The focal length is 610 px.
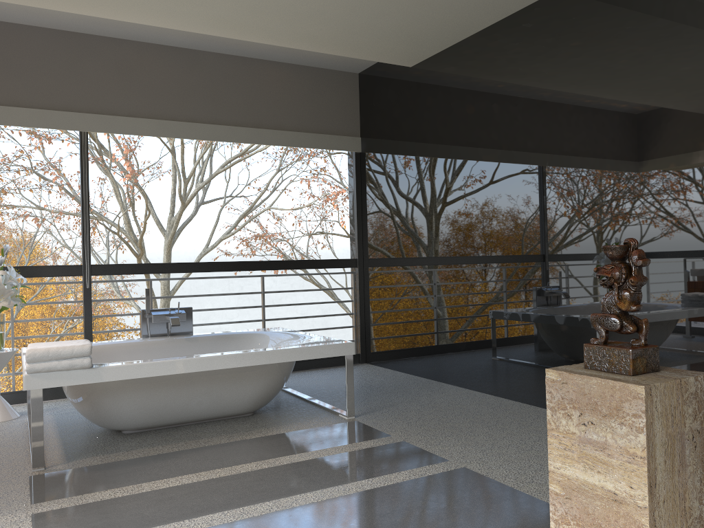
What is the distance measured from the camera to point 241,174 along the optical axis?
760 centimetres

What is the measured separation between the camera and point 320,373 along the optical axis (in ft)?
18.9

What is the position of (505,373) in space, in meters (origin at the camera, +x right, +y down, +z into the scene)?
(1.13, 0.85, 4.49)

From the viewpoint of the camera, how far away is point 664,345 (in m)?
3.39

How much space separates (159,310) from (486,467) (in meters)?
2.88

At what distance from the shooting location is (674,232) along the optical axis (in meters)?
3.32

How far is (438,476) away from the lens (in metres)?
2.91

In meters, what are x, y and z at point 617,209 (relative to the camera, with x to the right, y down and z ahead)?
(1.58, -0.29, 3.64)

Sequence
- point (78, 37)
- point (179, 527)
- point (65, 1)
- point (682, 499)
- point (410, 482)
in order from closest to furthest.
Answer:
point (682, 499), point (179, 527), point (410, 482), point (65, 1), point (78, 37)

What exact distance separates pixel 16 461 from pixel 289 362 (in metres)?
1.67

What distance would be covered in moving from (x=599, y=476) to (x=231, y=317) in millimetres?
5969

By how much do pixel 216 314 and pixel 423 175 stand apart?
3151mm

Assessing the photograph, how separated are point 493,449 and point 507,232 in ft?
5.64

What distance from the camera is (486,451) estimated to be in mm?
3270

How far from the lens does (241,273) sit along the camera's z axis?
725 cm

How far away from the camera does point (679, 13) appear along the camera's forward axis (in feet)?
10.7

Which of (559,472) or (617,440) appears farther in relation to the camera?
(559,472)

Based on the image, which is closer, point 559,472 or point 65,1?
point 559,472

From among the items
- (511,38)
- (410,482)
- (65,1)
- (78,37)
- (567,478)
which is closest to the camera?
(567,478)

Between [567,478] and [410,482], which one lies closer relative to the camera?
[567,478]

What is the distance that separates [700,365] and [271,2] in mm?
3388

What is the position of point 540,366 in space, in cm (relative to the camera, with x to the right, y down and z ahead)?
(130, 74, 419)

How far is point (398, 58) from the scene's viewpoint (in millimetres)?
5235
